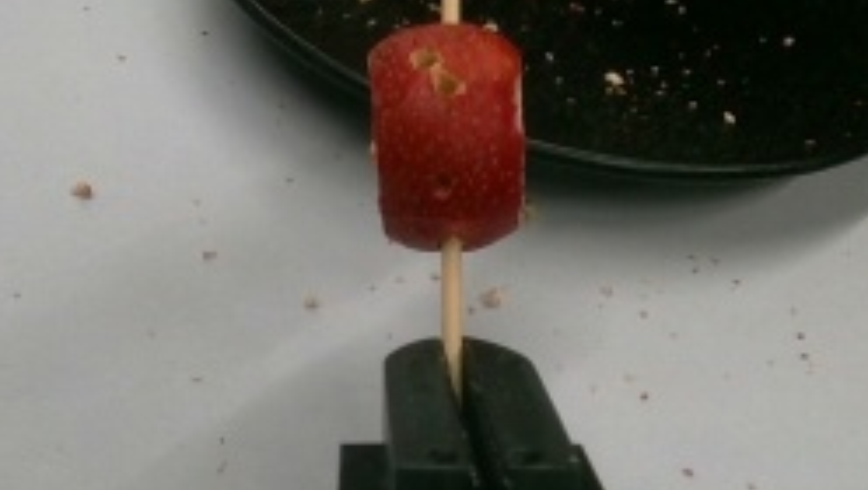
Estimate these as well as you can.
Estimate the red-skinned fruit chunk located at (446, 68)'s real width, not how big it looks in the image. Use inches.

That'd be about 0.7in.

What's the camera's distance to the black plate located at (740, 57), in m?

Roughly 0.200m.

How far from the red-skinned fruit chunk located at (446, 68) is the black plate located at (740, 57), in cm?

The distance is about 15.3cm.

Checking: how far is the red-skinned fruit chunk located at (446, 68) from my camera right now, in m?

0.084m, roughly.

